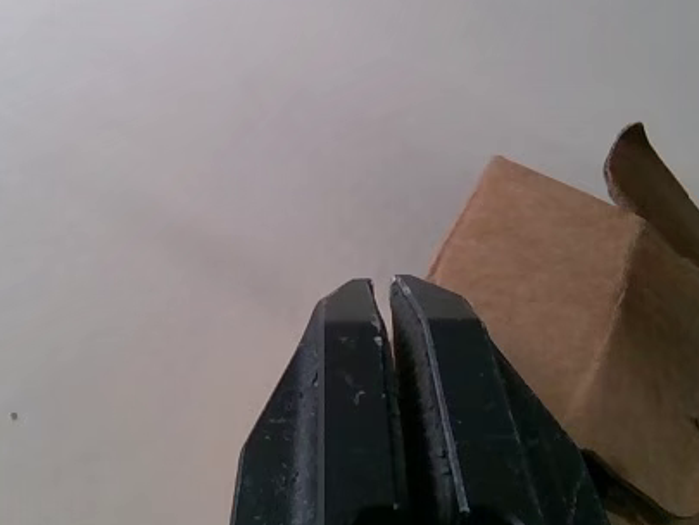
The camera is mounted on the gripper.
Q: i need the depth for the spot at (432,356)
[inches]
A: 2.8 inches
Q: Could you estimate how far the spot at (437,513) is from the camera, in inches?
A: 2.4 inches
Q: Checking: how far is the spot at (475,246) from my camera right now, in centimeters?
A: 11.6 centimeters
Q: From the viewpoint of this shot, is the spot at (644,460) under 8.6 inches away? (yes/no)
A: Yes
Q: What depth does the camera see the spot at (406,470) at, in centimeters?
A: 6.8 centimeters
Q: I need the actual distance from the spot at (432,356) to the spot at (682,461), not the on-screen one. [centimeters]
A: 4.9 centimeters
